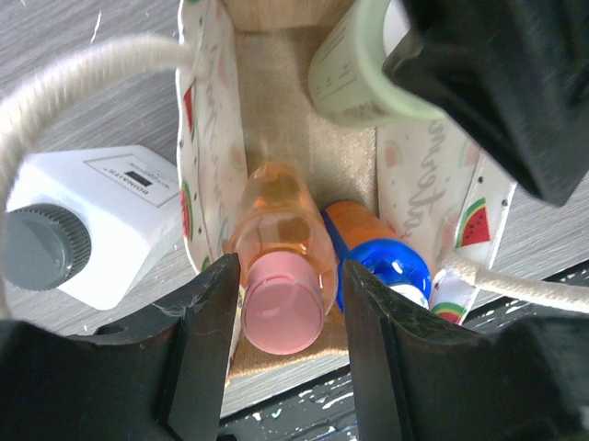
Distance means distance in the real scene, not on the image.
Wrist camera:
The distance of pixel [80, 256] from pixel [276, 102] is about 8 inches.
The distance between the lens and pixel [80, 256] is 6 inches.
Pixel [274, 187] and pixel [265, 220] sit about 2 inches from each other.
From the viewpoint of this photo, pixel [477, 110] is 4 inches away.
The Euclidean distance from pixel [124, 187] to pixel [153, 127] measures 5 inches.
